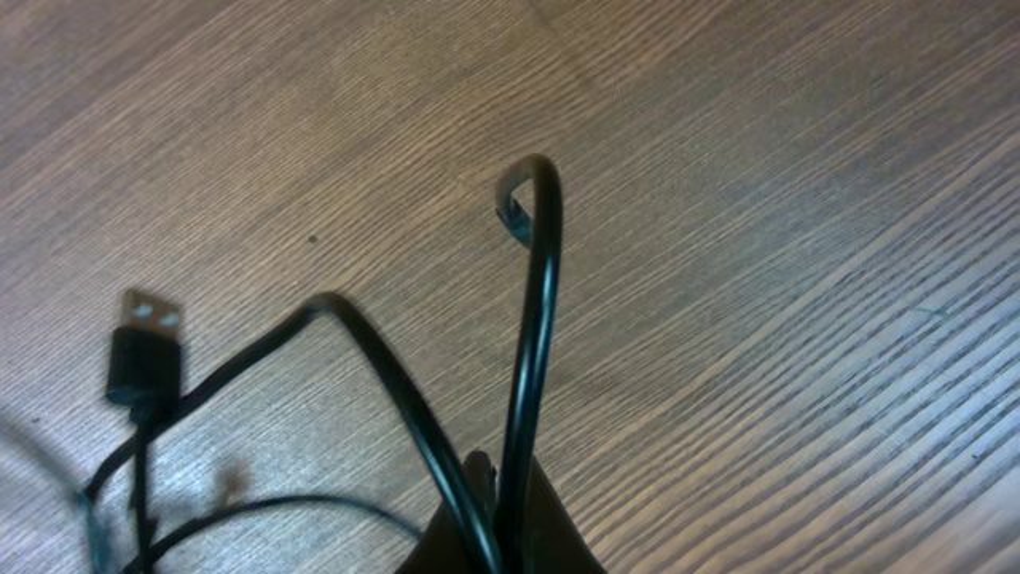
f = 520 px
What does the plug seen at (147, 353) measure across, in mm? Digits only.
32
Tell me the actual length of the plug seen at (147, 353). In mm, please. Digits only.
57
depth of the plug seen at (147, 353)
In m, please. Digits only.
0.229
